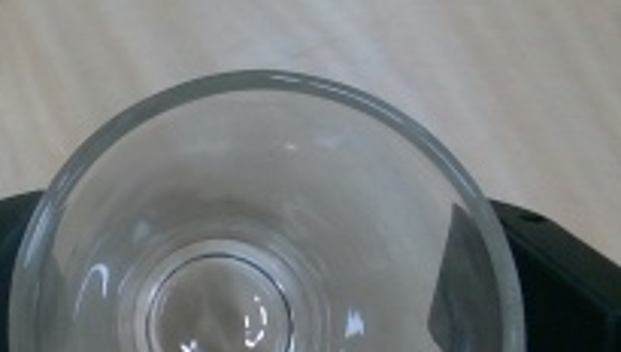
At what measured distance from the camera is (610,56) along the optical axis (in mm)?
272

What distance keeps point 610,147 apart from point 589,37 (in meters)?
0.04

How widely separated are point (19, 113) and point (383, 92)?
0.422 ft

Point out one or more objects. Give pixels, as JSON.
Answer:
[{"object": "clear glass", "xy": [268, 320]}]

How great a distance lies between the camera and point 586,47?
27.1cm

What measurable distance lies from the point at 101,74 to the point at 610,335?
18.9cm

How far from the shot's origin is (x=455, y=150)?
246 mm

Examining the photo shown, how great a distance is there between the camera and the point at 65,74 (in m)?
0.22

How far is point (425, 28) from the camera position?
0.847 feet

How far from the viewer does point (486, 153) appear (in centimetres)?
24.8

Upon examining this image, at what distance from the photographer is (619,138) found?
262 millimetres

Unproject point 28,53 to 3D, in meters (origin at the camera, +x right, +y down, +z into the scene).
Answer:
(-0.099, -0.044, 0.221)

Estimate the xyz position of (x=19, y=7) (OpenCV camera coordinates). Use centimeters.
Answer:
(-10.5, -6.1, 22.6)

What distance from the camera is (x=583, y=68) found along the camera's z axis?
268 mm
